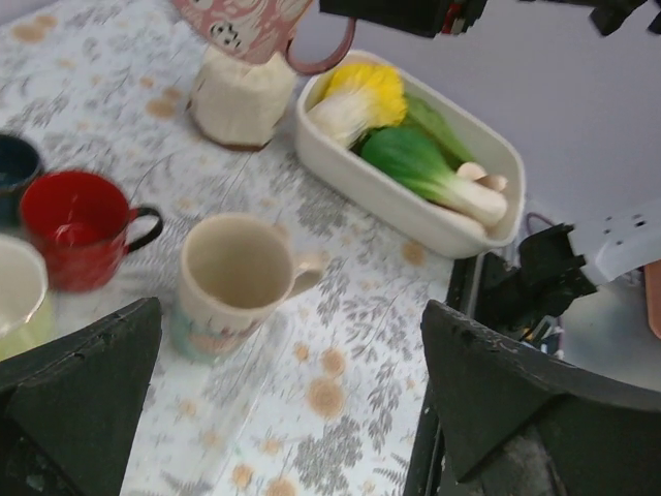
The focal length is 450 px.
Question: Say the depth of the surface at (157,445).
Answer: The surface at (157,445) sits about 371 mm away.

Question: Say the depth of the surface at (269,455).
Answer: The surface at (269,455) sits about 407 mm away.

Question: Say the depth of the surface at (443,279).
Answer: The surface at (443,279) sits about 643 mm away.

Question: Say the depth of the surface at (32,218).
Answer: The surface at (32,218) sits about 357 mm away.

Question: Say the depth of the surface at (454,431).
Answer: The surface at (454,431) sits about 120 mm away.

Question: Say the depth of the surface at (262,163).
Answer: The surface at (262,163) sits about 617 mm away.

